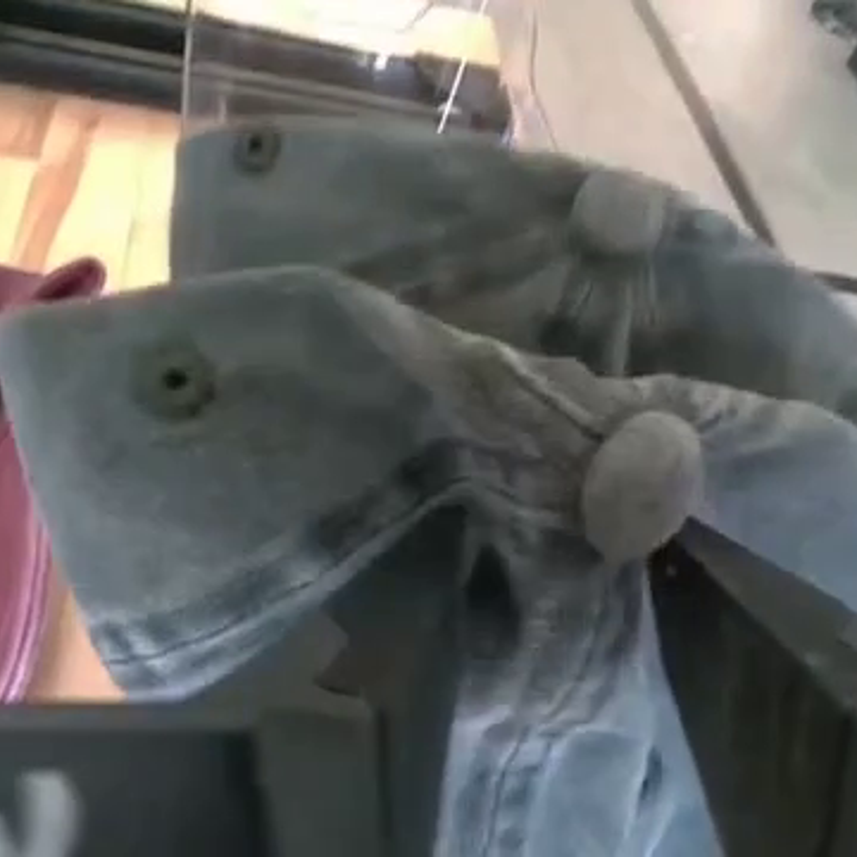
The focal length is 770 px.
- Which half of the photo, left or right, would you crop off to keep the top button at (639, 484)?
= left
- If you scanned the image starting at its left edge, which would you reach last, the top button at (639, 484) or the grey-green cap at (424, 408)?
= the top button
